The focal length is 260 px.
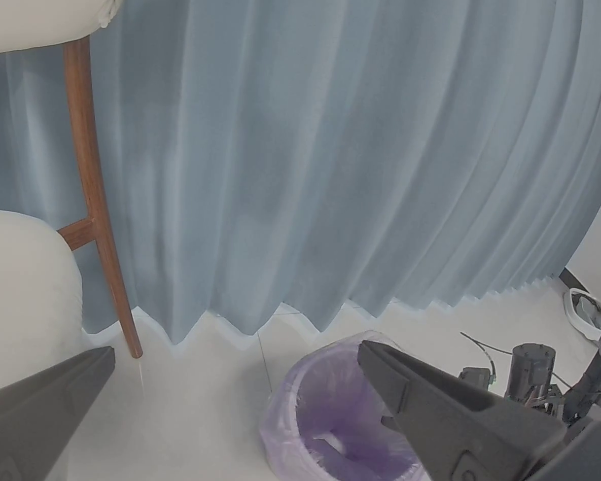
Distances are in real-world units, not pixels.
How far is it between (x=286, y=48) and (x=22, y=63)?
1.098ft

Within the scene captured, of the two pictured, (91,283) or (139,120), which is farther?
(91,283)

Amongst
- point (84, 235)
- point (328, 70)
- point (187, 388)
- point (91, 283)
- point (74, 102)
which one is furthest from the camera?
point (187, 388)

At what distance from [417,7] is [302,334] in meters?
0.763

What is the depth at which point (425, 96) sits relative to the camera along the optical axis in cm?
38.1

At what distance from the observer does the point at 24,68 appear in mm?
149

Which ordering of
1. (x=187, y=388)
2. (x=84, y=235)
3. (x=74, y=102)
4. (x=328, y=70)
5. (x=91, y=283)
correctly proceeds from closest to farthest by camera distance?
(x=74, y=102) < (x=84, y=235) < (x=328, y=70) < (x=91, y=283) < (x=187, y=388)

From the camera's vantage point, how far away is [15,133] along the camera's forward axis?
21.8cm

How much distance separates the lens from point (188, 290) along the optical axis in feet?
1.572

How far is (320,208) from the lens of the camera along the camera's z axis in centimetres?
55.2

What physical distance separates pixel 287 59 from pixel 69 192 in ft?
1.182

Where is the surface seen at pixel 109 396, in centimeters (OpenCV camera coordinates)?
(-37.4, 34.1, 41.0)

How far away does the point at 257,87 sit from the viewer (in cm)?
33.4

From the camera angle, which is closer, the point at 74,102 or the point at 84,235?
the point at 74,102

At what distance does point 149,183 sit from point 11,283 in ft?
0.768

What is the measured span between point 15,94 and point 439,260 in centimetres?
102.6

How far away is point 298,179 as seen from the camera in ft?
1.244

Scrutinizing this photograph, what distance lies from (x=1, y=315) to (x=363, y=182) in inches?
20.64

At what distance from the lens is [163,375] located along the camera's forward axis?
0.500m

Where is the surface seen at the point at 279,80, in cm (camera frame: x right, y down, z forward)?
(-2.0, -21.6, 32.2)

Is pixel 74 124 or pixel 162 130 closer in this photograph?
pixel 74 124

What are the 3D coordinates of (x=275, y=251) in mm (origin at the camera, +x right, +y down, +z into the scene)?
(-42, 20, 451)

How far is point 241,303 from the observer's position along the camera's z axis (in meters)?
0.539
